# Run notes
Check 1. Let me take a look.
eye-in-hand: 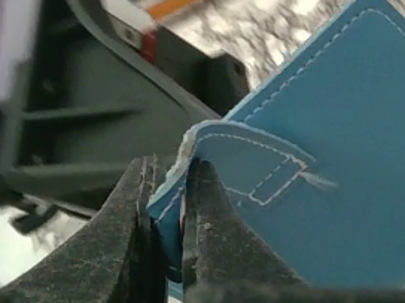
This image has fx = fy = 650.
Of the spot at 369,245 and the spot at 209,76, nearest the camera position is the spot at 369,245.
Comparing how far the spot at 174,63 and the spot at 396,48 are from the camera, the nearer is the spot at 396,48.
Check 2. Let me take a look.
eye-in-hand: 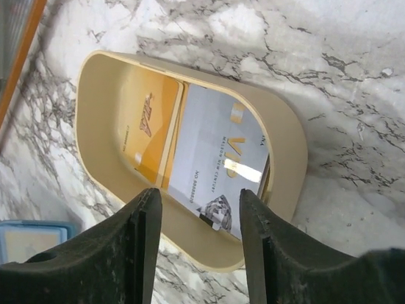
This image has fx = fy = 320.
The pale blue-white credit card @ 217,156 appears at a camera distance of eight inches.
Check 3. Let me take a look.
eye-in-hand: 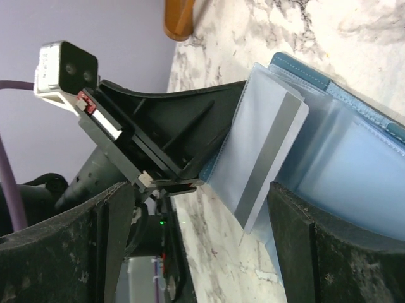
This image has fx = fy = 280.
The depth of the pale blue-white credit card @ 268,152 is six inches.
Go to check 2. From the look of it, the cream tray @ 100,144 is eleven inches from the camera.
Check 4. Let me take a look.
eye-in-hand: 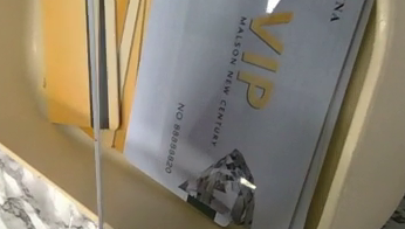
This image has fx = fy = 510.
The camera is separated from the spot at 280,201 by six inches.
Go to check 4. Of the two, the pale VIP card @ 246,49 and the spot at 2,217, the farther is the spot at 2,217.
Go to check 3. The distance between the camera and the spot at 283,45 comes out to seven inches.
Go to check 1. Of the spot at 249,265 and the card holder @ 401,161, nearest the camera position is the spot at 249,265.
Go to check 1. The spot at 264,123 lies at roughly six inches from the camera.
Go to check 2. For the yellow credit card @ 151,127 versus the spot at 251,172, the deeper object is the yellow credit card @ 151,127.
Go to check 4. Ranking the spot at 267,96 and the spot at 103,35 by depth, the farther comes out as the spot at 103,35.
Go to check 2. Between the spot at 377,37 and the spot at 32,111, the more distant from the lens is the spot at 32,111.
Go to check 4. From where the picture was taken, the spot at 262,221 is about six inches away.
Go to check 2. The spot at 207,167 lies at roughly eight inches from the camera.
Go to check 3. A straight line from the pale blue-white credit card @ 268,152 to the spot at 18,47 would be twenty-one inches long.
